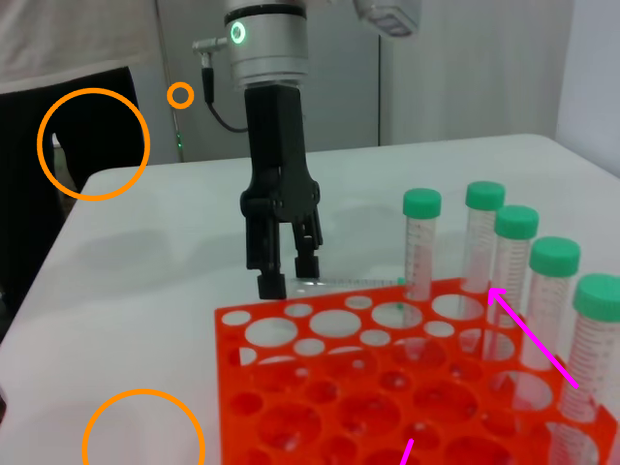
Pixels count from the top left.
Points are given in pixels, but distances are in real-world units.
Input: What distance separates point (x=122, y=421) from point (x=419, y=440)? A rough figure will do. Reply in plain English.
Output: Measured in 3D, the distance from point (x=122, y=421) to point (x=419, y=440) is 181 mm.
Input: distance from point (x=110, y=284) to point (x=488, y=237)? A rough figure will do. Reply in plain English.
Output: The segment joining point (x=110, y=284) and point (x=488, y=237) has a length of 311 mm.
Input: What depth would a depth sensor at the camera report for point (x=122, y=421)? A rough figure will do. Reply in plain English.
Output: Point (x=122, y=421) is at a depth of 348 mm.
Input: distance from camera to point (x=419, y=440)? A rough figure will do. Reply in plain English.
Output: The distance between the lens and point (x=419, y=440) is 267 mm.
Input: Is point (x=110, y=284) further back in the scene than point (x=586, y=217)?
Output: No
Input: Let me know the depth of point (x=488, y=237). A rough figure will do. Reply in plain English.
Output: The estimated depth of point (x=488, y=237) from the camera is 328 mm.
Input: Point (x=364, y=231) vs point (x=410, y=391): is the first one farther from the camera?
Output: Yes
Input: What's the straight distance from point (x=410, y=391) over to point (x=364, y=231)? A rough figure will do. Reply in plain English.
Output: A straight line from point (x=410, y=391) to point (x=364, y=231) would be 293 mm long.
